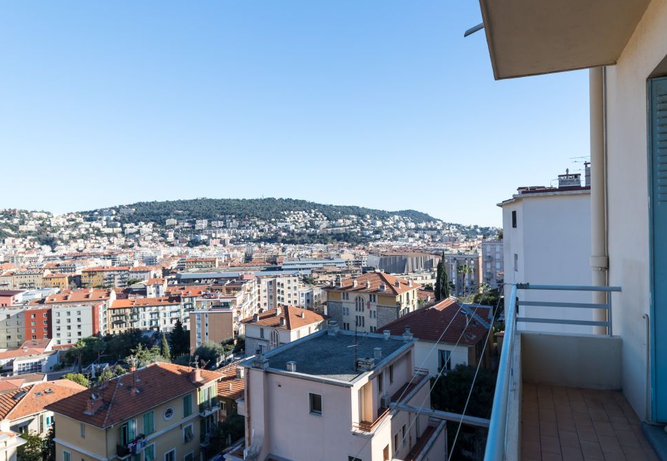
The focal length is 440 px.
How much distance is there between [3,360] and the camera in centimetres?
4330

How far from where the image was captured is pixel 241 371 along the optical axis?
83.6 ft

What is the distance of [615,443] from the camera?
8.81 feet

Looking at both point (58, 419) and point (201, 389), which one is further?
point (201, 389)

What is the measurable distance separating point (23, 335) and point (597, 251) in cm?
6590

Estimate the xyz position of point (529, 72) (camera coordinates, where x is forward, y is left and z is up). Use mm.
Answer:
(3596, -1606, 1296)

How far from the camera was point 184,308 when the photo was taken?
57090 mm

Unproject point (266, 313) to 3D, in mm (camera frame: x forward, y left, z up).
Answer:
(36038, 5503, -6892)

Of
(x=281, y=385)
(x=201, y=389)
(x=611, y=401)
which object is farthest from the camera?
(x=201, y=389)

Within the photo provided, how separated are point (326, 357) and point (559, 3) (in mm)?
11895

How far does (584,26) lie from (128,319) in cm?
6068

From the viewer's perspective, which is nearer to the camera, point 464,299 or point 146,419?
point 146,419

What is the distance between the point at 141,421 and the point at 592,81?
1881 centimetres

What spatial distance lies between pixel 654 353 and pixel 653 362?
57 mm

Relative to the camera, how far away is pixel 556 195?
34.9 ft

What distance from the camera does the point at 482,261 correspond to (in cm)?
5436

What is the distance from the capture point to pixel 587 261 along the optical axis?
1069 centimetres

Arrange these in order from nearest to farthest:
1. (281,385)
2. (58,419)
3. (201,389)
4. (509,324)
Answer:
(509,324) → (281,385) → (58,419) → (201,389)

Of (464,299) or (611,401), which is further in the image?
(464,299)

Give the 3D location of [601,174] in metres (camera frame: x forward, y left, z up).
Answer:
(4.19, -2.56, 0.53)

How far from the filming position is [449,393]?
51.1 feet

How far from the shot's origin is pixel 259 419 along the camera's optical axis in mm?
11862

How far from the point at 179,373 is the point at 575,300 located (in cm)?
1741
